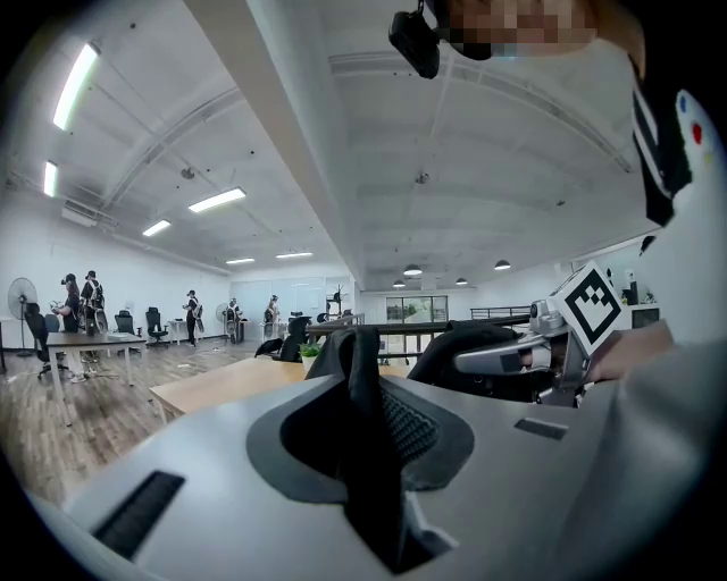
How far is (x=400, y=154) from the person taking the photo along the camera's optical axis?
8.270ft

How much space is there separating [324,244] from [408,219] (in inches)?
126.19

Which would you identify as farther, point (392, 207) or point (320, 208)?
point (392, 207)

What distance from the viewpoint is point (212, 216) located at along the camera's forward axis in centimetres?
361.3

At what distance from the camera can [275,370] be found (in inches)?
39.61

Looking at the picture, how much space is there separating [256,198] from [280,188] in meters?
0.703

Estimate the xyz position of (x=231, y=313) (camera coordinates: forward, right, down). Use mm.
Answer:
(5259, -4736, 848)

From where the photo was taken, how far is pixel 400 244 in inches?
248.29

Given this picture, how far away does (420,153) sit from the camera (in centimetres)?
244.7

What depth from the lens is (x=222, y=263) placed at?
5591 mm

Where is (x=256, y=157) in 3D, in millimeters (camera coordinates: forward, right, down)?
(2220, -1834, -2298)

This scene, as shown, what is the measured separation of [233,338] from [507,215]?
9917mm

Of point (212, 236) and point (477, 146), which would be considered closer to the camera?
point (477, 146)

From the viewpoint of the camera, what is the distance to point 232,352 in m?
4.030

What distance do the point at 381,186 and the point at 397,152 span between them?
0.972 metres

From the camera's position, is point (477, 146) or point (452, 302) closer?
point (477, 146)

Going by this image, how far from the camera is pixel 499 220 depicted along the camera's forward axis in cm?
434.1
